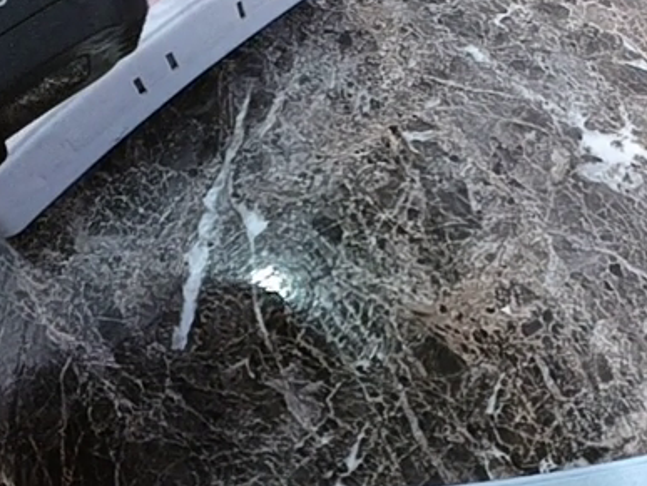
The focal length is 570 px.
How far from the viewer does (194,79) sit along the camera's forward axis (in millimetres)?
189

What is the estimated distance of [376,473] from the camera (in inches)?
5.18

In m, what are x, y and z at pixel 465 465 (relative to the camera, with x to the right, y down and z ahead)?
(0.035, 0.054, 0.130)

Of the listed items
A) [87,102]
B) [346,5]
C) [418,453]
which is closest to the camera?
[418,453]

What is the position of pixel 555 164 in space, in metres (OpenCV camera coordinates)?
(0.069, -0.024, 0.161)

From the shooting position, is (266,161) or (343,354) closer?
(343,354)

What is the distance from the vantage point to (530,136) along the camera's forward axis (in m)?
0.166

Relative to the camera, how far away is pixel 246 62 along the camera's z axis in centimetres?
18.9

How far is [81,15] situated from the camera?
71 millimetres

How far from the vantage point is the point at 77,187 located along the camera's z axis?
17.6cm

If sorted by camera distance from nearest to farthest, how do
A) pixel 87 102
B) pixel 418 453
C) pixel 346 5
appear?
pixel 418 453, pixel 87 102, pixel 346 5

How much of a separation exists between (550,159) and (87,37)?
135mm

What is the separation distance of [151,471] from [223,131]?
10.4 centimetres

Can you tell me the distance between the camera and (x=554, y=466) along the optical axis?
0.127 metres

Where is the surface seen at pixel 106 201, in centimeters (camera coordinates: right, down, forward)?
(-6.9, -1.4, 17.2)

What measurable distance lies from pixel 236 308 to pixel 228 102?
7.0 centimetres

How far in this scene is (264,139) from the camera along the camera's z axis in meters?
0.175

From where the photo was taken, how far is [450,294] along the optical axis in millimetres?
148

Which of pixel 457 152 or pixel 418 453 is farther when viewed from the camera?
pixel 457 152

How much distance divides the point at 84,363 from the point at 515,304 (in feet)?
0.395

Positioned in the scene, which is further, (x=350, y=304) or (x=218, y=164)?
(x=218, y=164)

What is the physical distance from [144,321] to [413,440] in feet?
0.262

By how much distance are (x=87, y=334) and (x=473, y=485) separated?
0.112m
